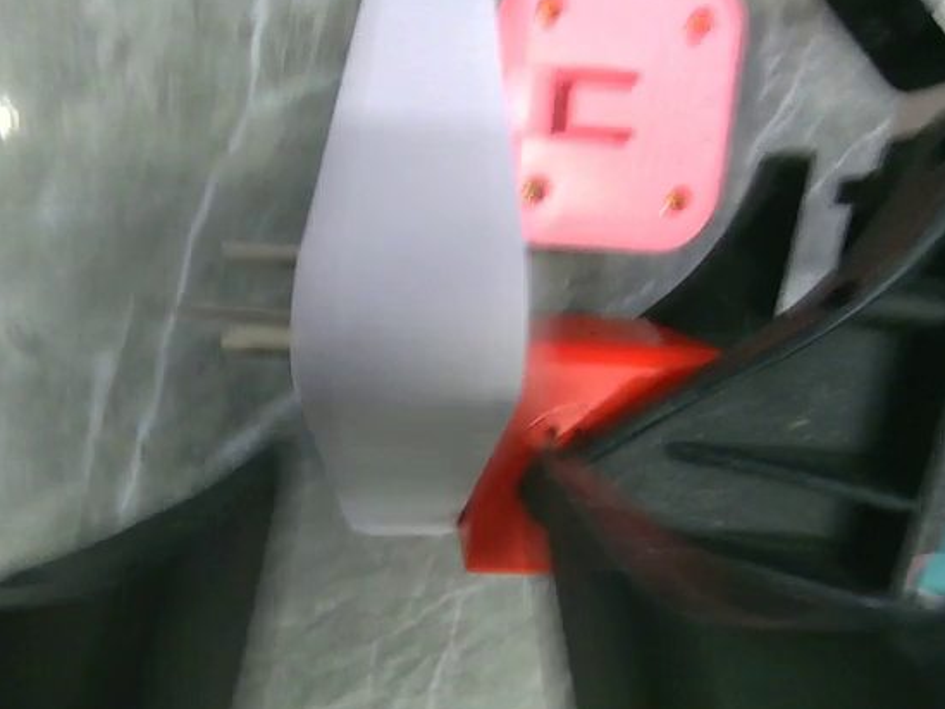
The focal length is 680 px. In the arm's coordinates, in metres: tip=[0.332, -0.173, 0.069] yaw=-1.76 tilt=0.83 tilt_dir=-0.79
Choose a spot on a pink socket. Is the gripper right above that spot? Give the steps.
Pink socket: pixel (620, 52)
Going straight down, the gripper lands at: (312, 399)
Offset right in the picture ≈ 0.051 m
Offset up in the picture ≈ 0.088 m
Picture right, in the arm's axes = (cos(yaw), sin(yaw)) = (cos(-1.76), sin(-1.76)) = (-0.188, -0.982)
Picture up, in the arm's axes = (-sin(yaw), cos(yaw)) = (0.982, -0.188)
Move = offset right × picture right + offset up × picture up = 0.051 × (-0.188, -0.982) + 0.088 × (0.982, -0.188) = (0.077, -0.067) m
Goal = tip + move = (0.332, -0.173) + (0.077, -0.067) = (0.409, -0.240) m
Length of the move = √(0.077² + (-0.067)²) = 0.102 m
Lined up (within 0.02 m)? 0.102 ≥ 0.02, so no
